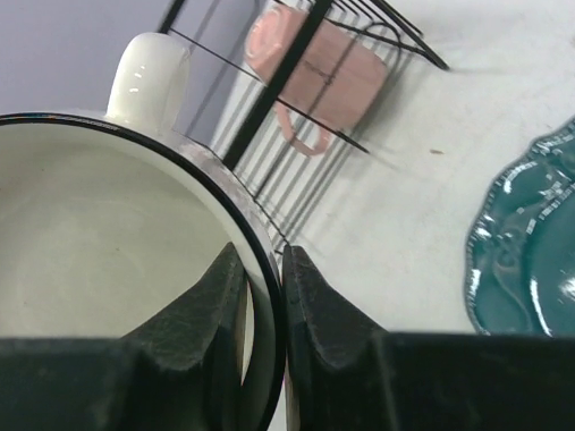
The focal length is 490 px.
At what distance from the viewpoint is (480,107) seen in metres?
0.395

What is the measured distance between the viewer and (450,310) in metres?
0.361

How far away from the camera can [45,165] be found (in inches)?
5.28

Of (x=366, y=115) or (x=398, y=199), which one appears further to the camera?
(x=366, y=115)

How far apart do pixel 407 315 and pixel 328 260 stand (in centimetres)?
10.6

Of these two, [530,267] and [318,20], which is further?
[318,20]

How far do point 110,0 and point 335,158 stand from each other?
0.395m

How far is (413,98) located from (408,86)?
1.6 cm

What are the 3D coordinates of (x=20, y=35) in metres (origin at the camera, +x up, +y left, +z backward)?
(0.224, 0.333, -0.592)

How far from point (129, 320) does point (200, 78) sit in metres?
0.616

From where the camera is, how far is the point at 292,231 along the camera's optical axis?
1.703 feet

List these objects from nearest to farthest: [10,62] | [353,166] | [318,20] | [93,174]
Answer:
[93,174]
[318,20]
[353,166]
[10,62]

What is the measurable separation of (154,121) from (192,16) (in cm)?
65.6

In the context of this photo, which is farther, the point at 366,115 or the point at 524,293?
the point at 366,115

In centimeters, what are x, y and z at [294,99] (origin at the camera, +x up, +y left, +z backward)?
(10.2, -0.6, -42.8)

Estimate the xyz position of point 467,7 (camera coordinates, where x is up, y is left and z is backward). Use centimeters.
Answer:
(18.7, -16.2, -43.7)

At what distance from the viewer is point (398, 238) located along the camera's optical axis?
417mm

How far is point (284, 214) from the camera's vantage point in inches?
21.12

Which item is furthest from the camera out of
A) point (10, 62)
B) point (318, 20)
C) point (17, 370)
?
point (10, 62)

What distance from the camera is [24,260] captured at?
0.148 meters

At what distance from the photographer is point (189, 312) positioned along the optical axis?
91 millimetres

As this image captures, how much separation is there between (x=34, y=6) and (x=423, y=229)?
21.37 inches

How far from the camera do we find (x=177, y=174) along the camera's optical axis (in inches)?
4.41
